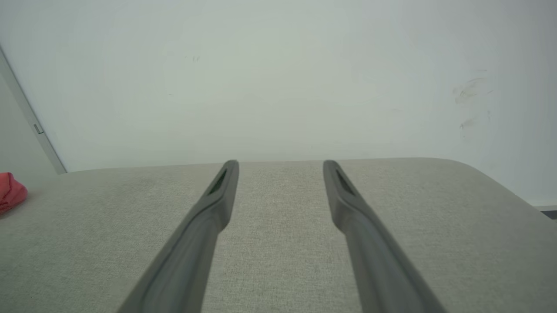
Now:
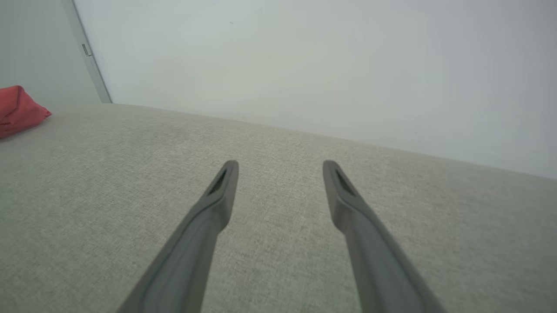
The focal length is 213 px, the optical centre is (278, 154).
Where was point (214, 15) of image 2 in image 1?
[156, 91]
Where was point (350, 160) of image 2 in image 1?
[260, 174]
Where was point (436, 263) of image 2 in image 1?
[291, 209]
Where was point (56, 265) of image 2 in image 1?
[105, 259]
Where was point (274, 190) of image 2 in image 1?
hidden
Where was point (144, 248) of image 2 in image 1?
[152, 239]
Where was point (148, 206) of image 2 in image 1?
[146, 223]
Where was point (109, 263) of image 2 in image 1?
[136, 250]
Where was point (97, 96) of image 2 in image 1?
[51, 168]
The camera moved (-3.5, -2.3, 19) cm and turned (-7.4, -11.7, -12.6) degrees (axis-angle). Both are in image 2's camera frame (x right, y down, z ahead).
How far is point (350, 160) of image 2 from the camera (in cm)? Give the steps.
Match in image 1: (260, 174)
Lens distortion: small
With the camera's turn undone = (260, 174) rotated by (7.4, 11.7, 12.6) degrees = (302, 147)
Parallax in x = 302 - 350 = -48 px
Pixels from centre = 302 - 278 = 24 px
Depth = (focal length * move right - pixels from centre * move ahead) / parallax = (213 * (-3.5) - 24 * 19) / (-48) = (-745.5 - 456) / (-48) = -1201.5 / (-48) = 25.0 cm
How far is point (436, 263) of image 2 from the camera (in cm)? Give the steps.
Match in image 1: (291, 209)
Lens distortion: small
With the camera's turn undone = (291, 209) rotated by (7.4, 11.7, 12.6) degrees = (325, 188)
Parallax in x = 325 - 436 = -111 px
Pixels from centre = 325 - 278 = 47 px
Depth = (focal length * move right - pixels from centre * move ahead) / parallax = (213 * (-3.5) - 47 * 19) / (-111) = (-745.5 - 893) / (-111) = -1638.5 / (-111) = 14.8 cm
